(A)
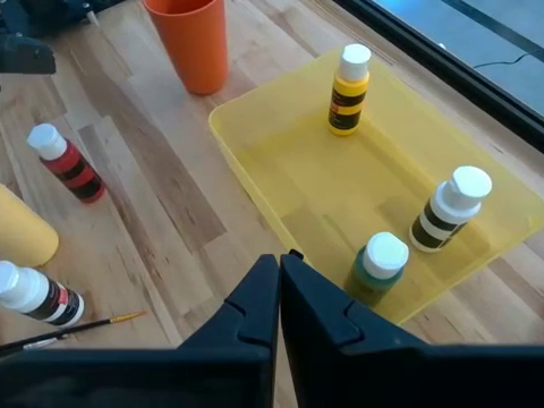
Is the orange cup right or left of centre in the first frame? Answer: left
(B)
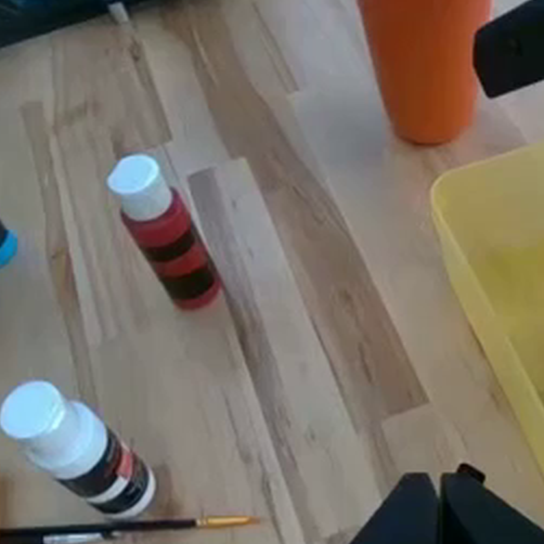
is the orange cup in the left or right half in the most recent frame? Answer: right
